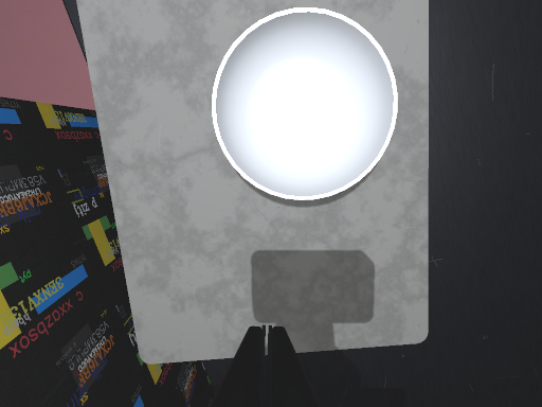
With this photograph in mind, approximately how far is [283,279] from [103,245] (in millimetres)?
685

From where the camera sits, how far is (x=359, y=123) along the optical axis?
290mm

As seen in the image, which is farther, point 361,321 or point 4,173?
point 4,173

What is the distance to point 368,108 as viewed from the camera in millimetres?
282

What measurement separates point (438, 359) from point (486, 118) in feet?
0.78

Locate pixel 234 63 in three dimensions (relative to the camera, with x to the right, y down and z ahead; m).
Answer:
(-0.028, -0.106, 0.262)

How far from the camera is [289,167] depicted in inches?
11.77

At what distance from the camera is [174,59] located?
11.61 inches

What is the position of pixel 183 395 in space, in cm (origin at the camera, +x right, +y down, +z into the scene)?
(-26.5, 58.2, 104.7)

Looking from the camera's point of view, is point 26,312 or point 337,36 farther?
point 26,312

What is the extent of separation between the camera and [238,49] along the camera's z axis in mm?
254

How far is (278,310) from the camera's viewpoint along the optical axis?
1.114 ft

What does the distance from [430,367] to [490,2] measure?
0.34 meters

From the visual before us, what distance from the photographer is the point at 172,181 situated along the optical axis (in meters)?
0.32

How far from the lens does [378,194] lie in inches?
12.49

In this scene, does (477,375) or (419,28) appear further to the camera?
(477,375)

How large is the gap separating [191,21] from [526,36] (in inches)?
11.14

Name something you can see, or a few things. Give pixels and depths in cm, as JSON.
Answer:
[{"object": "bowl", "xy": [304, 103], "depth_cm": 29.8}]
